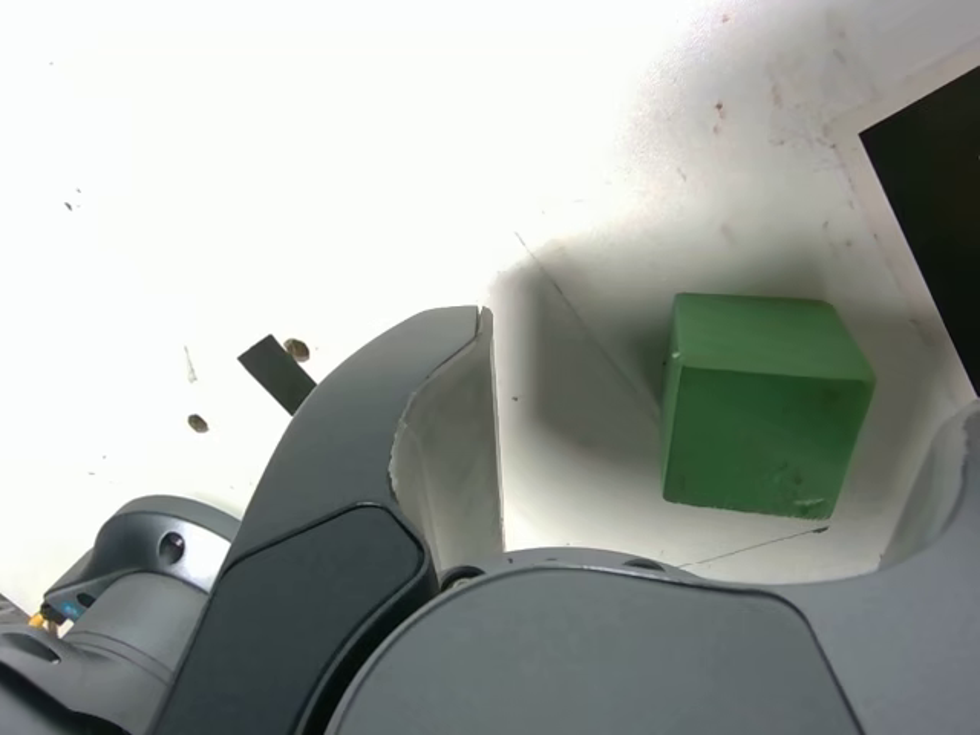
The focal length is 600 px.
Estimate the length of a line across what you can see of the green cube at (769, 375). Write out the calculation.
Actual span ≈ 5.5 cm
Edges: (755, 512), (778, 297)
Apparent span = √((778 − 755)² + (512 − 297)²) = 216 px
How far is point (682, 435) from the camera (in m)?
0.138
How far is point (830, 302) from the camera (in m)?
0.155
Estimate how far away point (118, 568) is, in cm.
26.0
